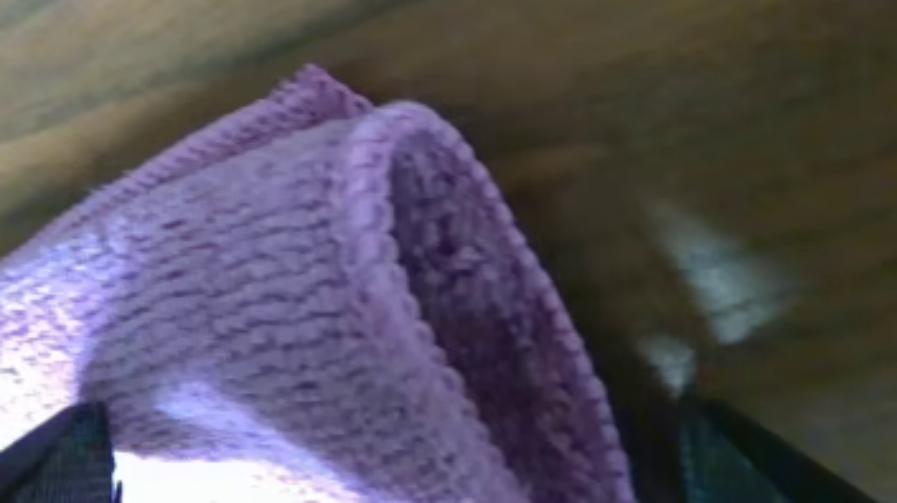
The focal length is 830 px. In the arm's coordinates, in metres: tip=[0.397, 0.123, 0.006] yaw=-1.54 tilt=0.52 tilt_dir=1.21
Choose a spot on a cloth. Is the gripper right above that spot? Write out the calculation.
Cloth: at (288, 295)
Going straight down, the gripper lands at: (384, 466)
Offset right in the image ≈ -0.004 m
Offset up in the image ≈ 0.024 m
Image right, in the arm's axes = (cos(yaw), sin(yaw)) = (cos(-1.54), sin(-1.54)) = (0.031, -1.000)
Image up, in the arm's axes = (-sin(yaw), cos(yaw)) = (1.000, 0.031)
Move = offset right × image right + offset up × image up = -0.004 × (0.031, -1.000) + 0.024 × (1.000, 0.031) = (0.024, 0.005) m
Target = tip + move = (0.397, 0.123) + (0.024, 0.005) = (0.421, 0.128) m
Length of the move = √(0.024² + 0.005²) = 0.025 m
Lined up (within 0.02 m)? 0.025 ≥ 0.02, so no
